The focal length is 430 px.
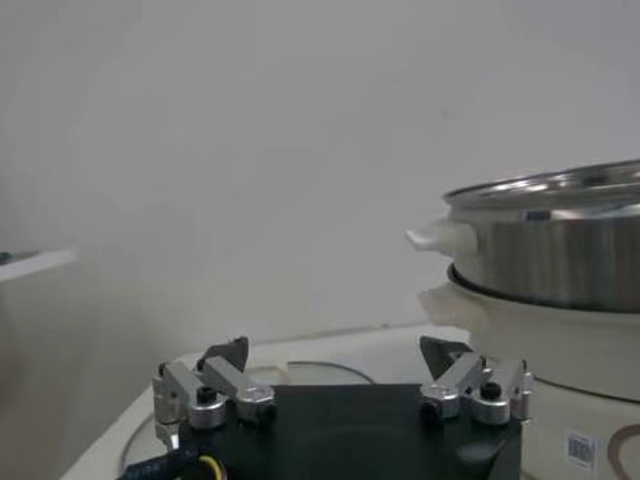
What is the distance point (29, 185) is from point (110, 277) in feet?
0.66

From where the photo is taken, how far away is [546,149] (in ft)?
2.11

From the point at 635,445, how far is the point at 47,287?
2.671 feet

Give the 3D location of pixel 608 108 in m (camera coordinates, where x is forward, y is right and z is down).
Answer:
(0.627, 0.420, -0.191)

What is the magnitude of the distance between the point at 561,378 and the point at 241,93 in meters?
0.57

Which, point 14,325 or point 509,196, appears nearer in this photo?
point 509,196

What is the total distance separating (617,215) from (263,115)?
1.736ft

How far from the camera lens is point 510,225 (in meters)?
0.28

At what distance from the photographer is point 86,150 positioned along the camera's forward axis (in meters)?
0.69

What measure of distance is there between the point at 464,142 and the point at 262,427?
59.0cm

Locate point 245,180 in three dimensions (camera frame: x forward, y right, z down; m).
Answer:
(0.682, -0.119, -0.094)

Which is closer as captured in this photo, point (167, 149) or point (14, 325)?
point (167, 149)

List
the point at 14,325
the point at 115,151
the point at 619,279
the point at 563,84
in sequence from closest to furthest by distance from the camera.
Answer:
1. the point at 619,279
2. the point at 563,84
3. the point at 115,151
4. the point at 14,325

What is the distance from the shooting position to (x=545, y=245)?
266 mm

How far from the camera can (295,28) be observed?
0.64 meters

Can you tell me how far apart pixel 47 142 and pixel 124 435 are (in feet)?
1.61

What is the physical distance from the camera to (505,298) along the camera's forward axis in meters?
0.30

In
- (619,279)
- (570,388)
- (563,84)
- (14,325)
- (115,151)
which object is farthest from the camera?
(14,325)

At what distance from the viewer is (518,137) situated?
2.110 ft

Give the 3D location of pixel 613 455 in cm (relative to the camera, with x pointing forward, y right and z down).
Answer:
(26.0, 17.9, 13.1)

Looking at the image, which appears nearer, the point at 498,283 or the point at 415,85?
the point at 498,283

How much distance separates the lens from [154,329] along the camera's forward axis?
72.9cm

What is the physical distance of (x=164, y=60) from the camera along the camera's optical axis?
2.171 ft
